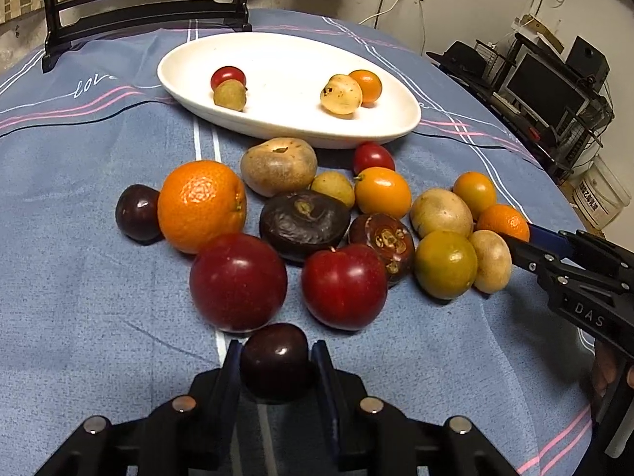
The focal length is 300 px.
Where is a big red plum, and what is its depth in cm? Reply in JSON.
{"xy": [238, 280], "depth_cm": 10.7}
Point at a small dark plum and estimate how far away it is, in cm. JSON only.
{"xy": [275, 362], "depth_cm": 10.5}
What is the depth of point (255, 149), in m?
0.16
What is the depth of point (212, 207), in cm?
12.4
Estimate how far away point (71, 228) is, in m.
0.14
